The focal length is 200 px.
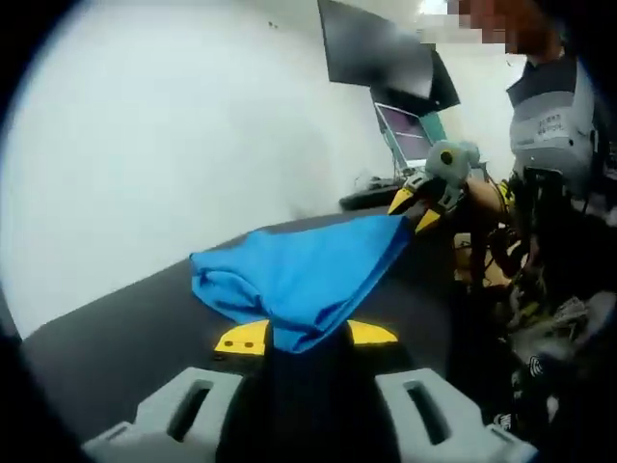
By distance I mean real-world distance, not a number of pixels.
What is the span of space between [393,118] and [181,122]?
2.575ft

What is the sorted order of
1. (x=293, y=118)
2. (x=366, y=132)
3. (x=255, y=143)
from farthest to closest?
(x=366, y=132) → (x=293, y=118) → (x=255, y=143)

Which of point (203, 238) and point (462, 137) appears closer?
point (203, 238)

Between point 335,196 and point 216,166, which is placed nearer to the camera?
point 216,166

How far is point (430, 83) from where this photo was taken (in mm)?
631

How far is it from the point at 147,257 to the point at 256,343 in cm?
63.6

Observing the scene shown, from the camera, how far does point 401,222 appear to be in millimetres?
250

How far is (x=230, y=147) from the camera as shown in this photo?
0.762 meters

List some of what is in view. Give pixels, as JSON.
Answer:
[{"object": "dark tabletop", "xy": [124, 338]}, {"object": "cloth", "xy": [299, 275]}]

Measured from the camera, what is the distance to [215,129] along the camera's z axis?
0.698m

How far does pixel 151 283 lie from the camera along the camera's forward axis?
0.368 meters

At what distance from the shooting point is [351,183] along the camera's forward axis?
1.580 meters

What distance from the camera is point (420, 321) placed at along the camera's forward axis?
0.114 m

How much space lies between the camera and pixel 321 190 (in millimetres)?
1264

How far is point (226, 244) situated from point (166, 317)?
1.598 feet

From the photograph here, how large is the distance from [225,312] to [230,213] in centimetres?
63.9

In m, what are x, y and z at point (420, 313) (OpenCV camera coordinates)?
(0.075, 0.057, 0.121)

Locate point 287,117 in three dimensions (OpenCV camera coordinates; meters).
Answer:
(-0.147, -0.665, 1.044)
